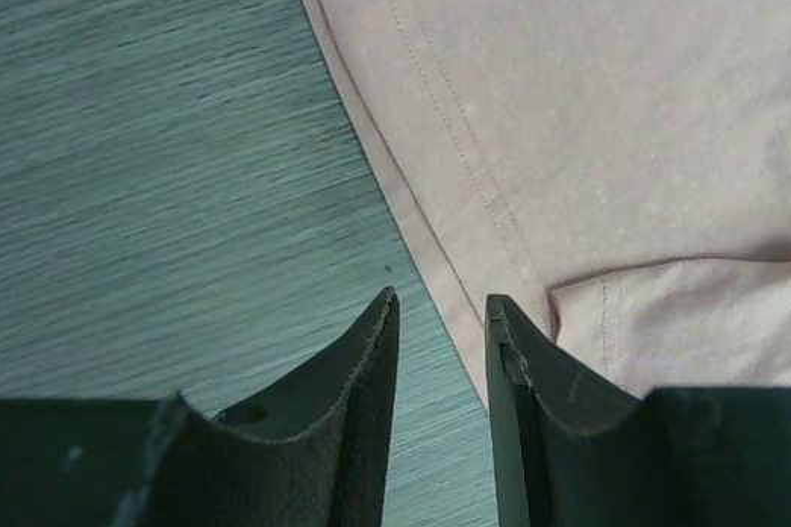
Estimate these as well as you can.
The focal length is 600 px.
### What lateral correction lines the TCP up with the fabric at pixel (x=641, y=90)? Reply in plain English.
66 mm right, approximately.

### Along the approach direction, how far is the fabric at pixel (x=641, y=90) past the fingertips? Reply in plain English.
Roughly 83 mm ahead of the tips.

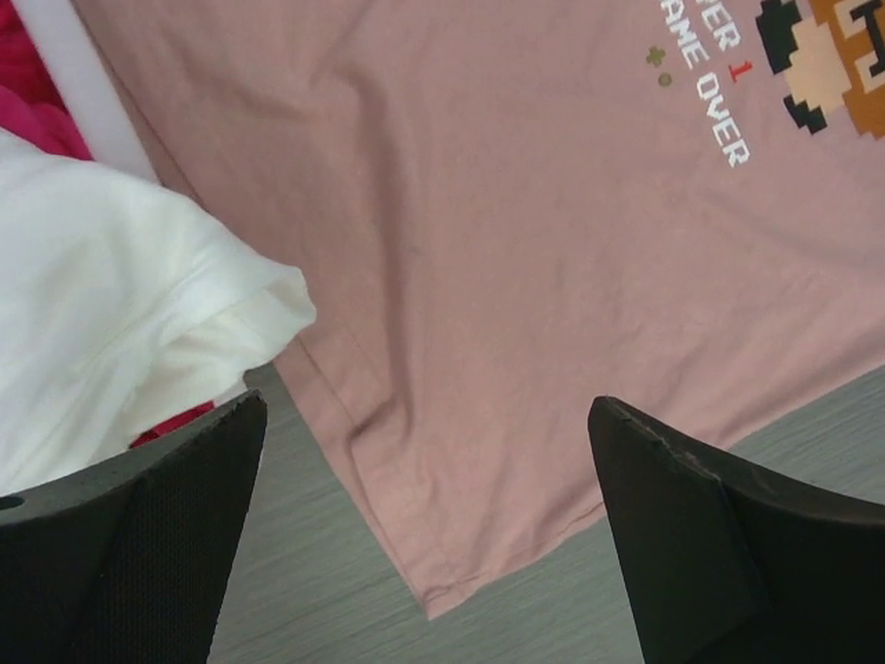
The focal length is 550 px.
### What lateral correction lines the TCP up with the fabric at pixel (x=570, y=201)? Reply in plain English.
77 mm right, approximately.

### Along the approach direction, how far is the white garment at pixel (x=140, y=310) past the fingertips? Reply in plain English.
Roughly 38 mm ahead of the tips.

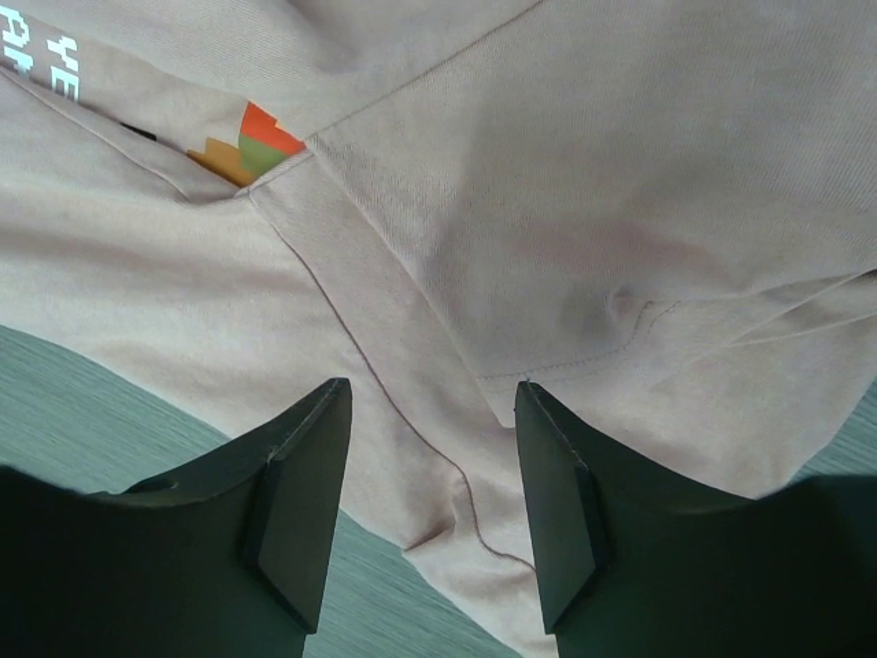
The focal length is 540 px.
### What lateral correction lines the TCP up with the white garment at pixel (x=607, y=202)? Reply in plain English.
50 mm right, approximately.

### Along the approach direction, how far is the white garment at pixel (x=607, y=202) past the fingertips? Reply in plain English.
Roughly 43 mm ahead of the tips.

